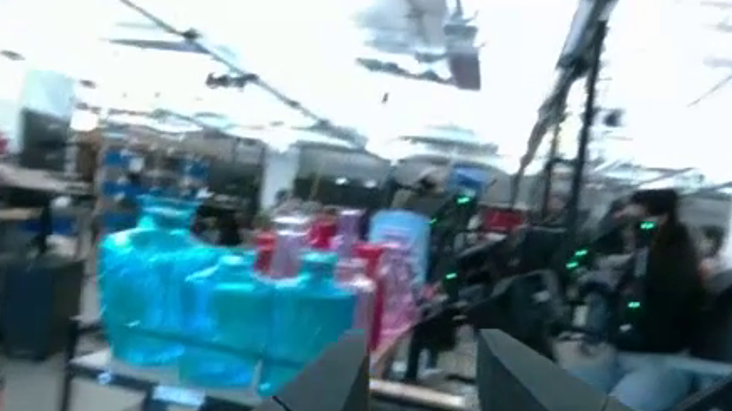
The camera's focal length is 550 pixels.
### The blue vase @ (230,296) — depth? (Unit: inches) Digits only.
15.4

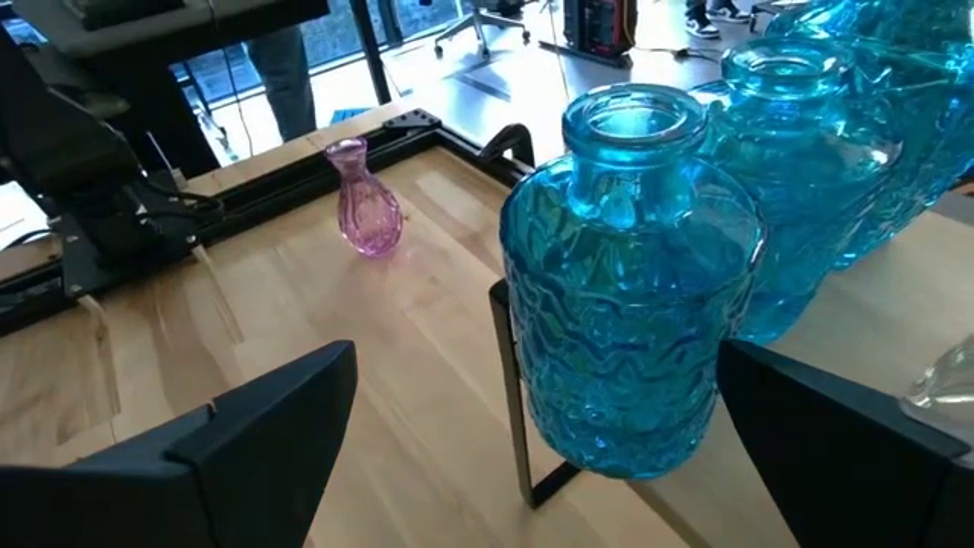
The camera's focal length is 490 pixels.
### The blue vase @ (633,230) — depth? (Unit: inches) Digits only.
4.1

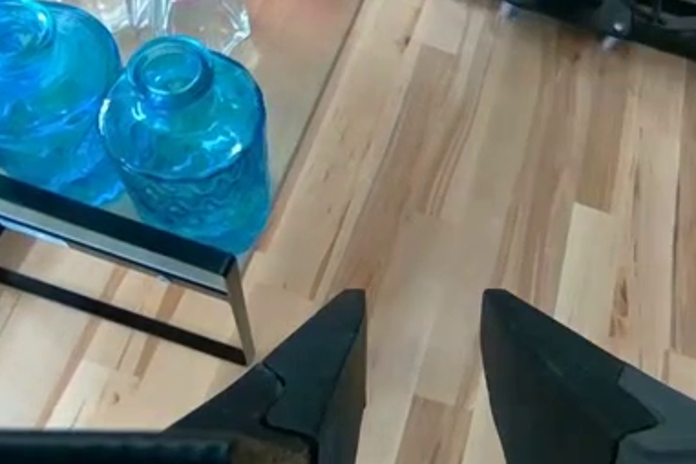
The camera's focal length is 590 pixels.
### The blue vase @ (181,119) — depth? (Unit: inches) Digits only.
8.2

